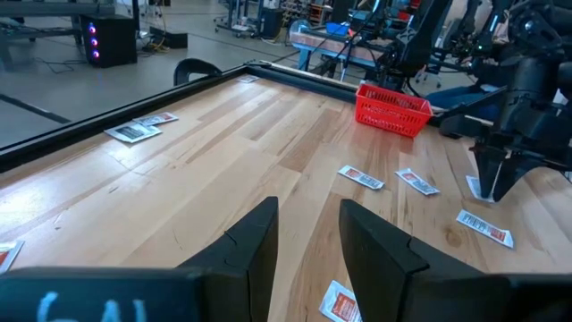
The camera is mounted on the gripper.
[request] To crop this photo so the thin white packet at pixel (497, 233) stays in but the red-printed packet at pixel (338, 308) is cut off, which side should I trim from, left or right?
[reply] left
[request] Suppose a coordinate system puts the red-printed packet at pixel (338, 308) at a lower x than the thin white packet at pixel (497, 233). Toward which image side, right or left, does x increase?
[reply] right
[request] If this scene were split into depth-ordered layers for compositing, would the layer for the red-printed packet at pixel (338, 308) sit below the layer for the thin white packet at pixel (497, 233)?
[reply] no
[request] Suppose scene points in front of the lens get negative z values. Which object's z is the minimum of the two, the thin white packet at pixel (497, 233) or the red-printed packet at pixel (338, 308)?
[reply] the thin white packet
